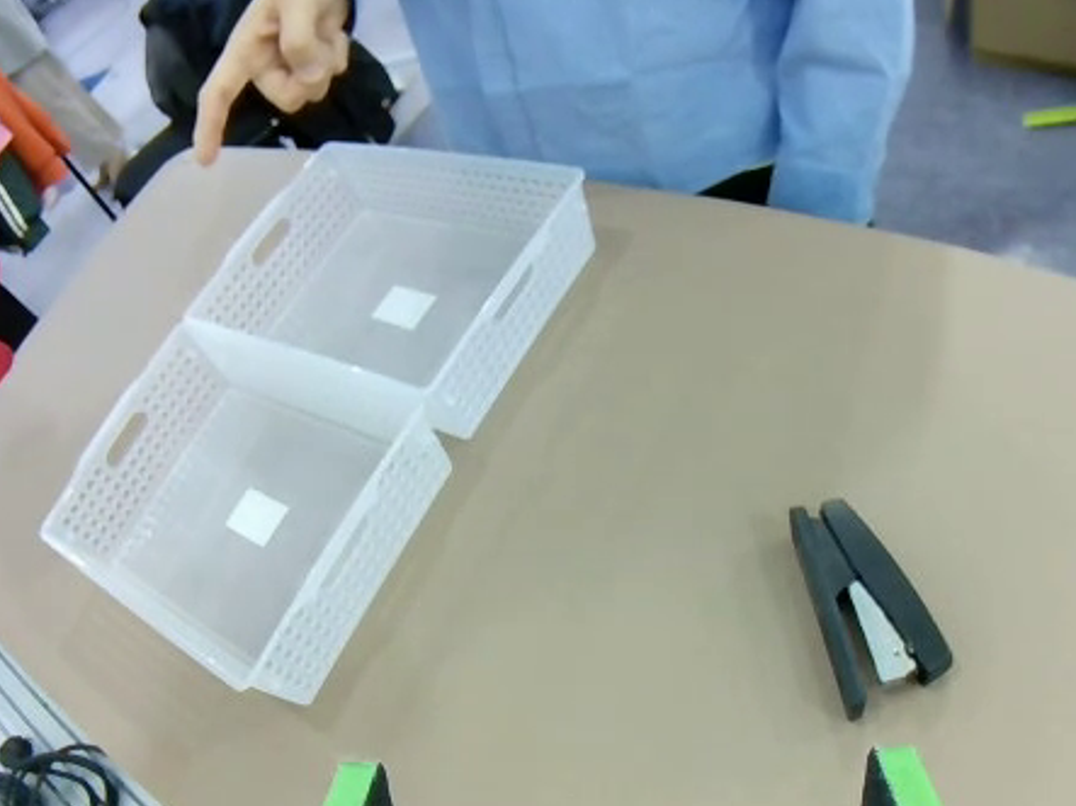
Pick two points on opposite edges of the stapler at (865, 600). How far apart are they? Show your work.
Physical size ≈ 5.4 cm
Edge pixels: (816, 616), (911, 586)
Apparent size = sqrt((911 - 816)^2 + (616 - 586)^2) = 100 px
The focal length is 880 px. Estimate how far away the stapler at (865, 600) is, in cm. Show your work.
Distance = focal length * physical size / apparent size = 880 * 5.4 / 100 = 47.5 cm
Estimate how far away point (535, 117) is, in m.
0.693
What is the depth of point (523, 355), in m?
0.636
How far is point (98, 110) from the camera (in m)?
2.307
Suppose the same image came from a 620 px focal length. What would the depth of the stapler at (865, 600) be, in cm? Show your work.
Distance = focal length * physical size / apparent size = 620 * 5.4 / 100 = 33.5 cm
